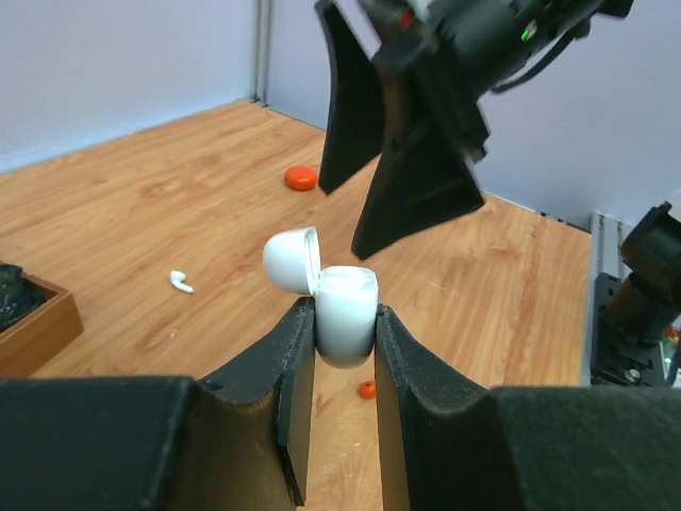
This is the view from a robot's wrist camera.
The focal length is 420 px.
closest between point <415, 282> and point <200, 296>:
point <200, 296>
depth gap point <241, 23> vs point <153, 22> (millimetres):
164
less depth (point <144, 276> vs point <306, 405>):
point <306, 405>
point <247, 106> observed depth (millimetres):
838
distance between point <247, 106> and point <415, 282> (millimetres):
557
